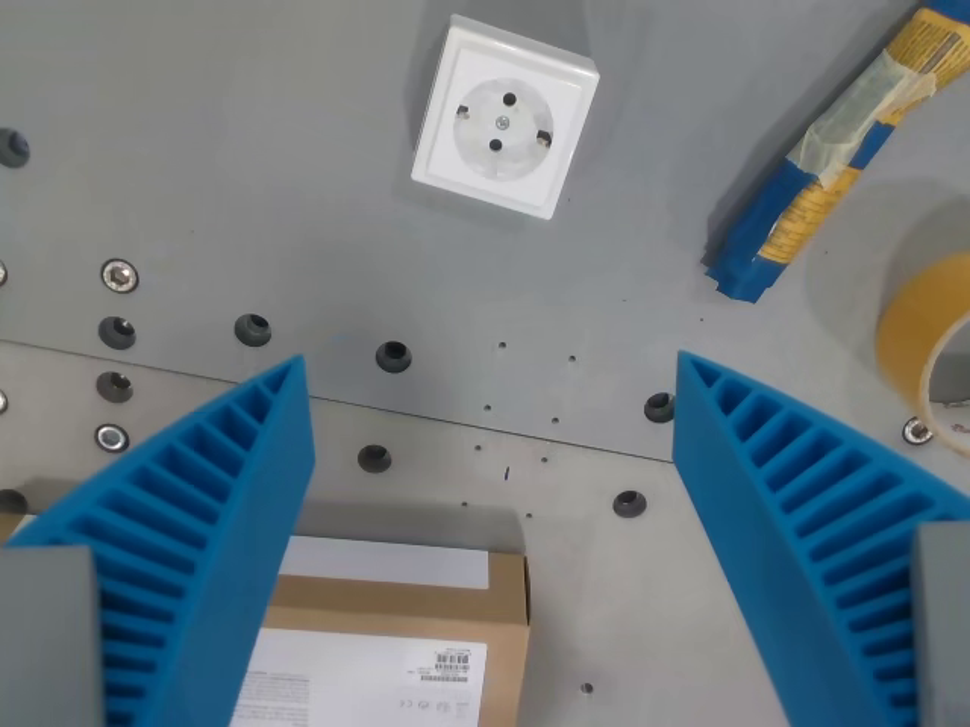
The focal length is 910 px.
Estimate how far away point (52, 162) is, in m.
0.421
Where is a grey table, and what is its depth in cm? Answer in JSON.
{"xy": [273, 182], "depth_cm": 42.5}
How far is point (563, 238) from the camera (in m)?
0.437
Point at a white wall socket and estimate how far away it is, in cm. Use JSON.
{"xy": [505, 117], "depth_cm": 38.0}
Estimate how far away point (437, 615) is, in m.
0.458
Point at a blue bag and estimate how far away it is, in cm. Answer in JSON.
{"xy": [825, 167], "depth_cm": 38.5}
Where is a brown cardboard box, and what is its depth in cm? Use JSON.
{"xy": [409, 644], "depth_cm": 46.1}
